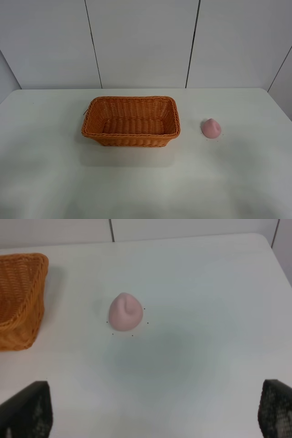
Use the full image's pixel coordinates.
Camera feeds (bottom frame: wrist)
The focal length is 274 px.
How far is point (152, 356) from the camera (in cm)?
45.3
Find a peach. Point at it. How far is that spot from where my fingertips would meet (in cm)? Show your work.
Where the fingertips would meet: at (155, 400), depth ≈ 12.0 cm
Peach: at (124, 311), depth ≈ 47.8 cm
Ahead = object depth - fingertip depth = 47.8 - 12.0 = 35.8 cm
Right of the fingertips ≈ -4.1 cm
Down from the fingertips ≈ -6.3 cm
Total distance = √(ahead² + right² + down²) = √(35.8² + (-4.1)² + (-6.3)²) = 36.6 cm
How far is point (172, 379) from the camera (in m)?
0.42
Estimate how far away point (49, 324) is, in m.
0.52
